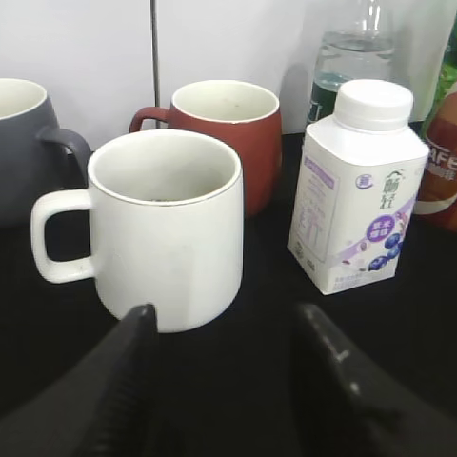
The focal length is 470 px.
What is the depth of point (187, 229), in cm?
22.8
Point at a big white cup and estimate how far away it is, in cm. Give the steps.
Pixel: (167, 229)
Edges: (30, 231), (243, 231)
Apparent size = 243 − 30 = 213 px
Real size ≈ 11.2 cm
Depth = focal length × real size / apparent size = 470 × 11.2 / 213 = 24.7 cm
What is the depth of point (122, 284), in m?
0.25
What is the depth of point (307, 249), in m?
0.30
